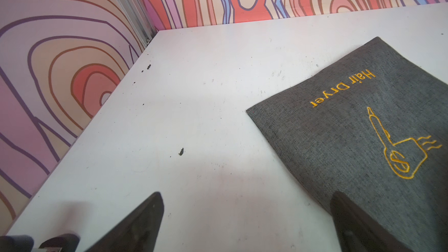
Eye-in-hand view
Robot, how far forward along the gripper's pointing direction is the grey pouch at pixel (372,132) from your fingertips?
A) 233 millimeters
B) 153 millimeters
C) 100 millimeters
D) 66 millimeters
D
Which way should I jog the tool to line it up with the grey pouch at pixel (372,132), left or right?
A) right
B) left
A
